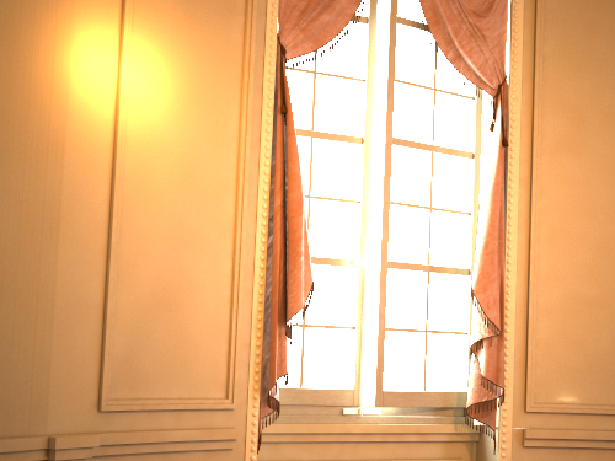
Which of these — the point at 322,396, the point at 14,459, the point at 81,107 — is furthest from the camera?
the point at 322,396

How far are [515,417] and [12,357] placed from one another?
2594mm

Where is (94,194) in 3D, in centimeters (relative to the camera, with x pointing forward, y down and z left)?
(435, -14, 84)

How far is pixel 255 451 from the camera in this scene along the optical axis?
485 cm

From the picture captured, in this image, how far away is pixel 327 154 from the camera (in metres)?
5.42

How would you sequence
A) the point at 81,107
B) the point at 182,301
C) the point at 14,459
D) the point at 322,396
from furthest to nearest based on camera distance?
the point at 322,396, the point at 182,301, the point at 81,107, the point at 14,459

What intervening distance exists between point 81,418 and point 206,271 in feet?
2.81

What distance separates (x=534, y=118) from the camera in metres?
5.58

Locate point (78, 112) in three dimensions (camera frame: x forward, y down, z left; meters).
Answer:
(4.29, -0.46, 0.89)

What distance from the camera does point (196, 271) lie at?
4.71 m

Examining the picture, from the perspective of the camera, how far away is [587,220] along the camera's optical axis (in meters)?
5.59

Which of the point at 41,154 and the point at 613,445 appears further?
the point at 613,445

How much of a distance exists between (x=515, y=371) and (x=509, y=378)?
0.05 meters

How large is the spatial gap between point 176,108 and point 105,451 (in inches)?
57.3

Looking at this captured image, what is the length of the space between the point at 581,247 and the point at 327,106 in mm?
1495

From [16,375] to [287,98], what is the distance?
5.88 feet

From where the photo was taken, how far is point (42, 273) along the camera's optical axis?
4131mm

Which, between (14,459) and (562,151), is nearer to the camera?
(14,459)

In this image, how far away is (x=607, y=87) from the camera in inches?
223

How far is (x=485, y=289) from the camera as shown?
211 inches

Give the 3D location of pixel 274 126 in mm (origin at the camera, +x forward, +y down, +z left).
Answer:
(5065, -482, 149)

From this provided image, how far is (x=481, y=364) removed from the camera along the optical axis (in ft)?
17.7

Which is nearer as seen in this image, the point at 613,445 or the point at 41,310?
the point at 41,310
